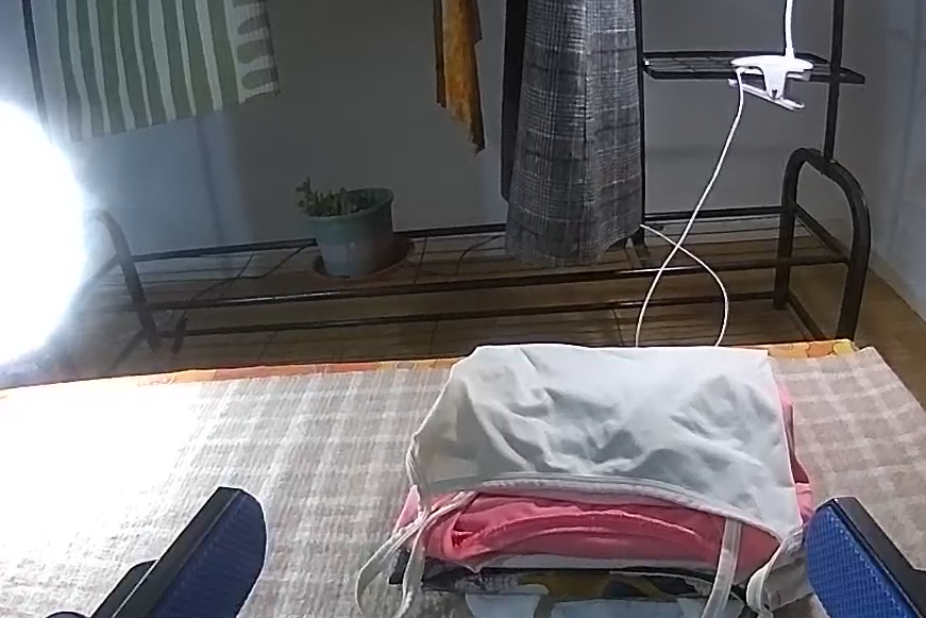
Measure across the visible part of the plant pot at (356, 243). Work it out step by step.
Real size ≈ 13.0 cm
Edges: (319, 247), (391, 221)
Apparent size = √((391 - 319)² + (247 - 221)²) = 77 px
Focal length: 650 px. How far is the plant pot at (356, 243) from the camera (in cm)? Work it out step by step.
Depth = focal length · real size / apparent size = 650 · 13.0 / 77 = 109.7 cm
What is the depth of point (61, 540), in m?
0.452
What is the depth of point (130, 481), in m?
0.527
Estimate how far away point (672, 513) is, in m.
0.392
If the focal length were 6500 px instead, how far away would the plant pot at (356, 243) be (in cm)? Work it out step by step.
Depth = focal length · real size / apparent size = 6500 · 13.0 / 77 = 1097.4 cm
